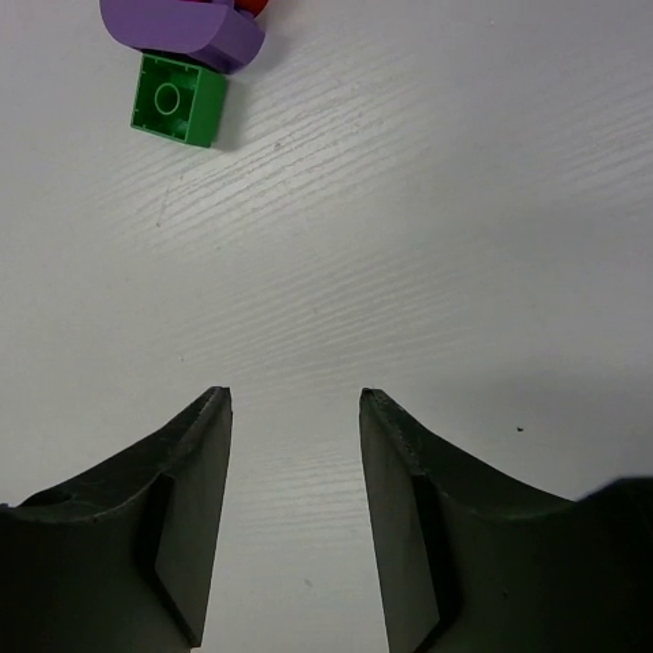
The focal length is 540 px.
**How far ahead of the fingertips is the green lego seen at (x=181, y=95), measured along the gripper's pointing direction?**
0.139 m.

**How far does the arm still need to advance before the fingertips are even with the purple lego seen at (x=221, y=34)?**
0.137 m.

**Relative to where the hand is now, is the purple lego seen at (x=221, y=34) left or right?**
Left.

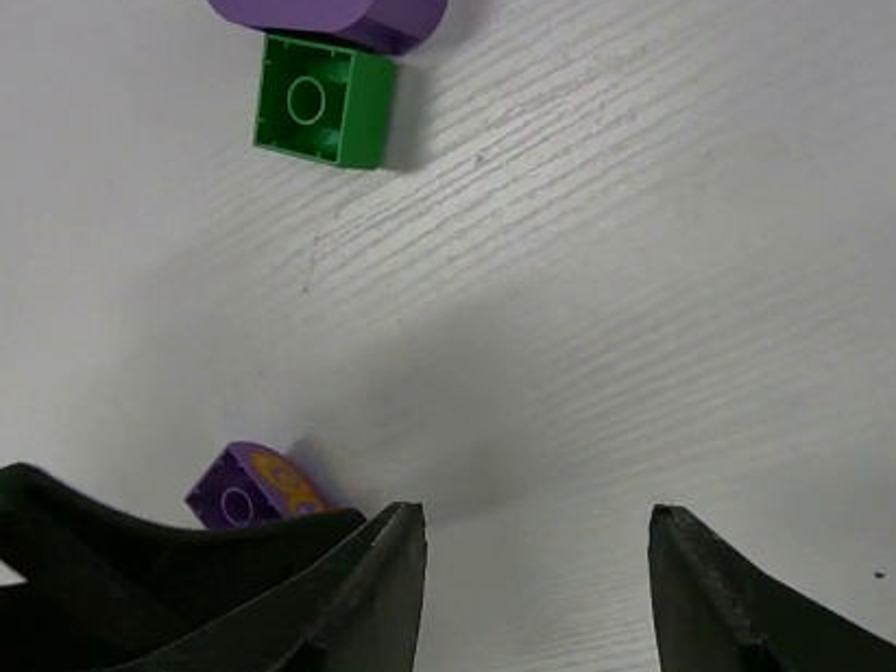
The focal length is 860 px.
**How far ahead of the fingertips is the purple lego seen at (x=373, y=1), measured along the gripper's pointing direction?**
0.135 m.

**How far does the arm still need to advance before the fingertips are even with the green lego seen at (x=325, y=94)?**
0.138 m.

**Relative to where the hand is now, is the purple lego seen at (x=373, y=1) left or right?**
Left.

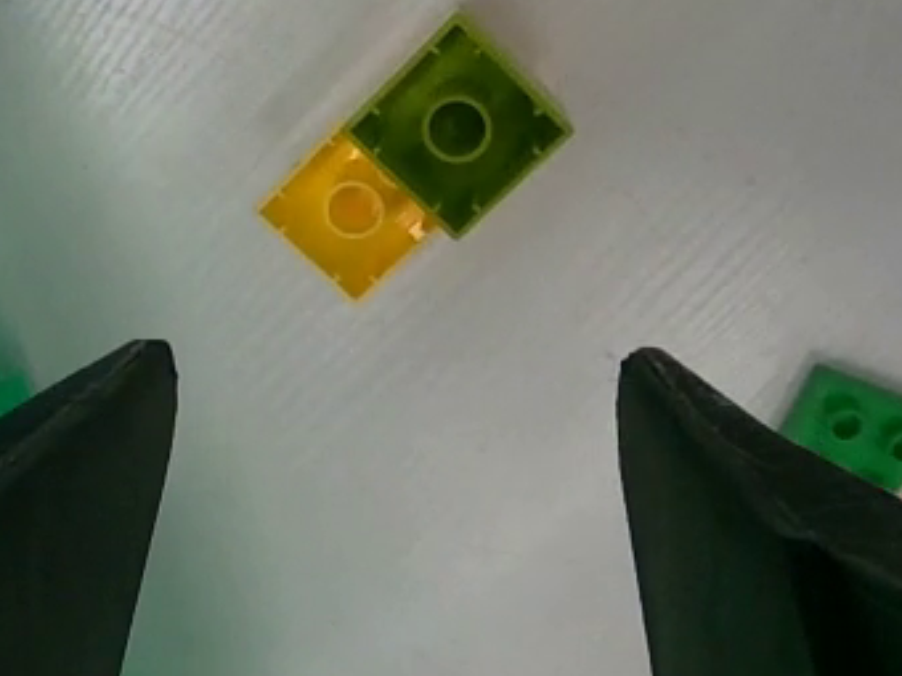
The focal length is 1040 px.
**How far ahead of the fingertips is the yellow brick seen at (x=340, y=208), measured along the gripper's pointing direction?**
0.066 m.

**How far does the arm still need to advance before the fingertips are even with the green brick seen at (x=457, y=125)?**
0.062 m.

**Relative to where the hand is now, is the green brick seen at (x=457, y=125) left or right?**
Right.

